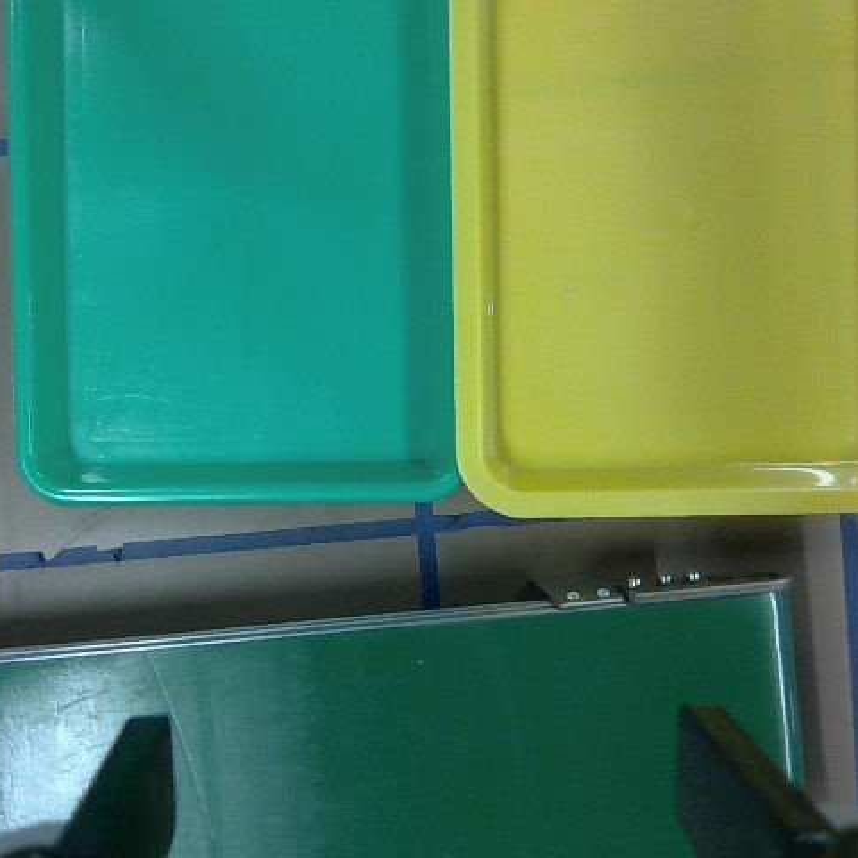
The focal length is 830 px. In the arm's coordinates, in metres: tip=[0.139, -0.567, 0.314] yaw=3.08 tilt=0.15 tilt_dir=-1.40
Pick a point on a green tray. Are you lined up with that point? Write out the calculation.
Green tray: at (233, 285)
Going straight down, the gripper lands at: (401, 550)
Error right in the picture ≈ -0.092 m
Error up in the picture ≈ 0.153 m
Picture right, in the arm's axes = (cos(yaw), sin(yaw)) = (cos(3.08), sin(3.08)) = (-0.998, 0.062)
Picture up, in the arm's axes = (-sin(yaw), cos(yaw)) = (-0.062, -0.998)
Move = error right × picture right + error up × picture up = -0.092 × (-0.998, 0.062) + 0.153 × (-0.062, -0.998) = (0.082, -0.158) m
Goal = tip + move = (0.139, -0.567) + (0.082, -0.158) = (0.221, -0.725) m
Distance to move = √(0.082² + (-0.158)²) = 0.178 m
Lined up (within 0.02 m)? 0.178 ≥ 0.02, so no
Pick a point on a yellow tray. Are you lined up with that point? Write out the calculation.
Yellow tray: at (689, 177)
Going straight down, the gripper lands at: (401, 550)
Error right in the picture ≈ 0.165 m
Error up in the picture ≈ 0.204 m
Picture right, in the arm's axes = (cos(yaw), sin(yaw)) = (cos(3.08), sin(3.08)) = (-0.998, 0.062)
Picture up, in the arm's axes = (-sin(yaw), cos(yaw)) = (-0.062, -0.998)
Move = error right × picture right + error up × picture up = 0.165 × (-0.998, 0.062) + 0.204 × (-0.062, -0.998) = (-0.177, -0.193) m
Goal = tip + move = (0.139, -0.567) + (-0.177, -0.193) = (-0.038, -0.760) m
Distance to move = √((-0.177)² + (-0.193)²) = 0.262 m
Lined up (within 0.02 m)? 0.262 ≥ 0.02, so no
